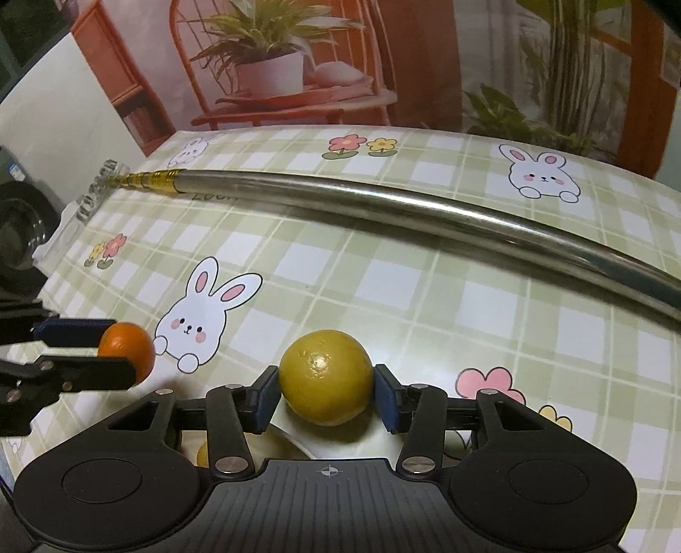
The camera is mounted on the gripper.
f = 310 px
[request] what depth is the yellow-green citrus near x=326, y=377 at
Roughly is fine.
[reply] Around 0.13 m.
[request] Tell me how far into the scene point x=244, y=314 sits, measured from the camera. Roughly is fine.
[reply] I'd estimate 0.22 m.
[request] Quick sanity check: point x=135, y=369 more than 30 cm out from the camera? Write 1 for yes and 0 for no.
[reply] 0
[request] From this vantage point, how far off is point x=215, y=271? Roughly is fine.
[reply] The depth is 0.25 m.
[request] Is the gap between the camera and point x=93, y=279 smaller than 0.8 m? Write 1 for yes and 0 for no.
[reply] 1
